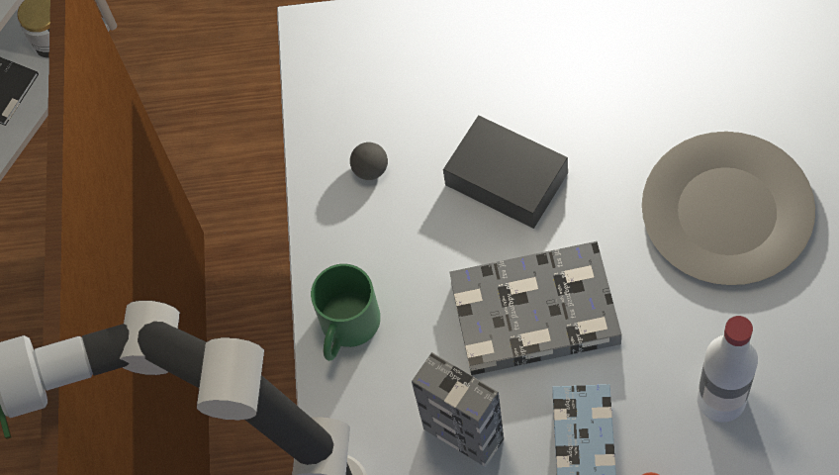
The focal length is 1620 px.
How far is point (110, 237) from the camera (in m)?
2.21
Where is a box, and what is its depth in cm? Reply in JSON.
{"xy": [506, 171], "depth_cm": 209.9}
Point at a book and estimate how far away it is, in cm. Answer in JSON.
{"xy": [535, 308], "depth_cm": 202.9}
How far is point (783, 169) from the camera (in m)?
2.10
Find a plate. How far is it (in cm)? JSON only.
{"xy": [728, 208], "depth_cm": 209.7}
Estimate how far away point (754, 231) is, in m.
2.08
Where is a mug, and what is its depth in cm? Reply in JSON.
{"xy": [344, 307], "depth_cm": 208.3}
